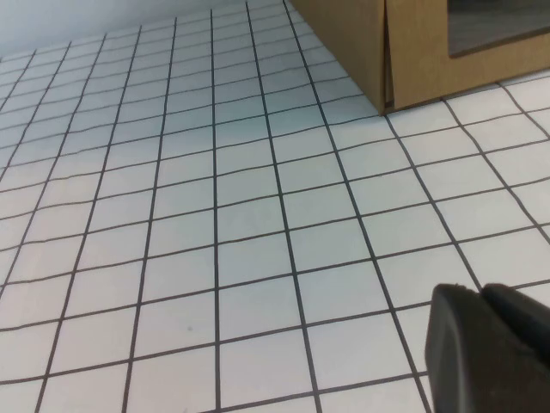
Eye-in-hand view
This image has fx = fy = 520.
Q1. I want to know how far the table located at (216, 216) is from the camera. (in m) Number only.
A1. 0.342

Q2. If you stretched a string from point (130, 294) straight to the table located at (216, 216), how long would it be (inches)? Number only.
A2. 2.9

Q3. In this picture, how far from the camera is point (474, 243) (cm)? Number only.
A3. 28.8

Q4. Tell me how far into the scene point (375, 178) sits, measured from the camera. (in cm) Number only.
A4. 34.2

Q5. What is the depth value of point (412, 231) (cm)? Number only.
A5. 30.3

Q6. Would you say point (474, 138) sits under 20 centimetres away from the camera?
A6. No

